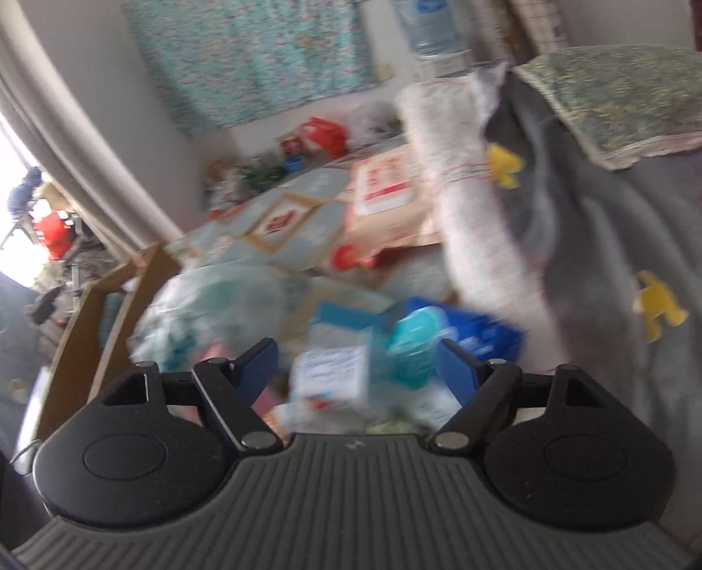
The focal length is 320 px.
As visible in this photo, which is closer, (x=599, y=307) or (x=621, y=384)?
(x=621, y=384)

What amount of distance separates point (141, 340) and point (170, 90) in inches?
73.65

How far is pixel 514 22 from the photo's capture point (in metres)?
1.043

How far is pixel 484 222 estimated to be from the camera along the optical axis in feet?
0.923

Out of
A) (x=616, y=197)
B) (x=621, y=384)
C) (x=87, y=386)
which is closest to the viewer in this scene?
(x=621, y=384)

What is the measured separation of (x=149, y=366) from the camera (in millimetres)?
76

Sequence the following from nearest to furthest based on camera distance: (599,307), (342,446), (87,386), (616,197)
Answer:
(342,446) < (599,307) < (616,197) < (87,386)

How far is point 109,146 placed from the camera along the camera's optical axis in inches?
47.52

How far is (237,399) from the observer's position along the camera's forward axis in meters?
0.069

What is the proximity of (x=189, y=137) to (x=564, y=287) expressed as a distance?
7.000 feet

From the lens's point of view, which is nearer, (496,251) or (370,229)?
(496,251)

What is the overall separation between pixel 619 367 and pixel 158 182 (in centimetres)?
190.8

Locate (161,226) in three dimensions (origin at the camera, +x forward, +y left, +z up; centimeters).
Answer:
(156.3, 106.7, 22.9)

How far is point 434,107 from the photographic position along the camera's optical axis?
0.404 m

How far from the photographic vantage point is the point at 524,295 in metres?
0.226

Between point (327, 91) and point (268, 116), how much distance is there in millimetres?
373

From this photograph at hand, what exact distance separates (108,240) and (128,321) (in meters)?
1.588

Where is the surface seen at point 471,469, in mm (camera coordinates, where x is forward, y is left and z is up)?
(49, -21, -37)

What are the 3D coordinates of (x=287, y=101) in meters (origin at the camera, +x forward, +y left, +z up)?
(1.593, 0.368, 0.912)

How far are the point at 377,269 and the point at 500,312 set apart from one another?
168 mm

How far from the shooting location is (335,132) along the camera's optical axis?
1637mm

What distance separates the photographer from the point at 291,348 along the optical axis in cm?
33.8

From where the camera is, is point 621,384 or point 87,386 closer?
point 621,384
